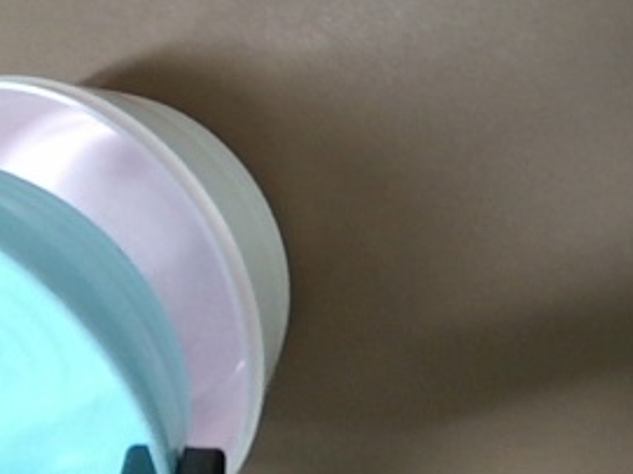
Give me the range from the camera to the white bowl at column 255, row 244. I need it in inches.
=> 8.6 in
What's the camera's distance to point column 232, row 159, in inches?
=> 9.2 in
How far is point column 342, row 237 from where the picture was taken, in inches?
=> 9.1 in
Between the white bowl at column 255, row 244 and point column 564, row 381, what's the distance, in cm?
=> 8.0 cm
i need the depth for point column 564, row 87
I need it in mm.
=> 204 mm
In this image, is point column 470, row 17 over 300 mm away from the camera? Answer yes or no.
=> no
